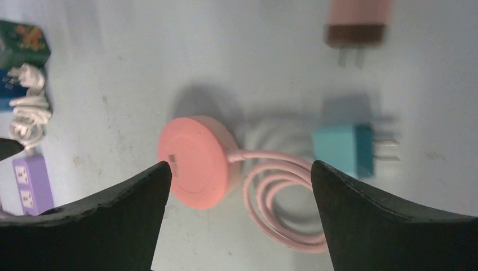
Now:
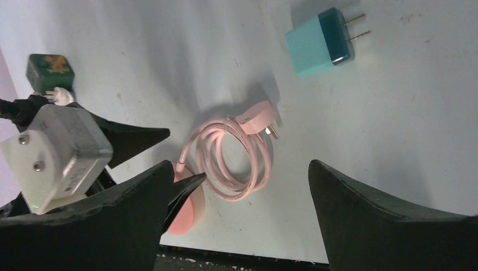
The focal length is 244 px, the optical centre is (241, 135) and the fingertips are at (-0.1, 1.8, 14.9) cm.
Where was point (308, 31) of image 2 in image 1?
[341, 137]
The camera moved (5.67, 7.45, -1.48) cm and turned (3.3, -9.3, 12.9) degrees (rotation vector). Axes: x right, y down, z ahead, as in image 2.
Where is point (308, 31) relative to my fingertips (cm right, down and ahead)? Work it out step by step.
In image 1: (341, 137)
Lens distortion: small
With the camera's turn undone = (341, 137) rotated by (-3.3, 9.3, -12.9) degrees = (390, 123)
Disparity in y = 123 − 31 = 92 px
Pixels from centre = 123 − 135 = -12 px
Depth = (focal length × move down − pixels from centre × move ahead) ÷ disparity = (244 × 7.45 − (-12) × (-1.48)) ÷ 92 = (1817.8 − 17.76) ÷ 92 = 1800.04 ÷ 92 = 19.6 cm
Right of the camera = (x − centre x) × depth ÷ focal length = (308 − 241) × 19.6 ÷ 244 = 5.4 cm
Down from the camera = (y − centre y) × depth ÷ focal length = (31 − 135) × 19.6 ÷ 244 = -8.4 cm
From the fingertips = (right, down, depth) − fingertips = (5.4, -8.4, 19.6) − (-0.1, 1.8, 14.9) = (5.5, -10.2, 4.7) cm
Would closing now pinch that exact spot? no
